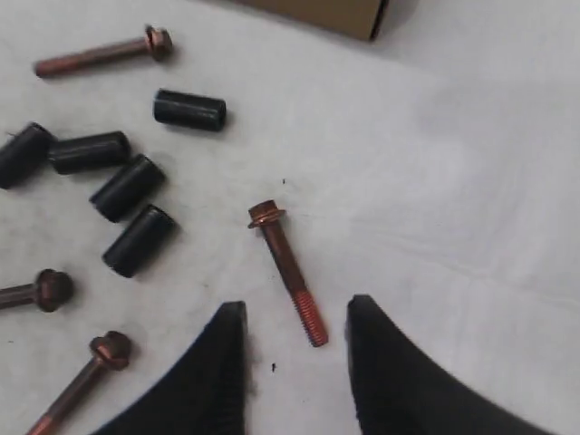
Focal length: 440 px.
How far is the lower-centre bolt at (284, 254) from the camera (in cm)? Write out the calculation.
Real size ≈ 6.4 cm
Opposite edges: (258, 204), (327, 333)
Apparent size = √((327 − 258)² + (333 − 204)²) = 146 px
Distance = focal length × real size / apparent size = 440 × 6.4 / 146 = 19.3 cm
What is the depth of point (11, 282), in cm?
20.0
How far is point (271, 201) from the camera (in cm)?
19.8
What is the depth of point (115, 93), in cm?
21.0
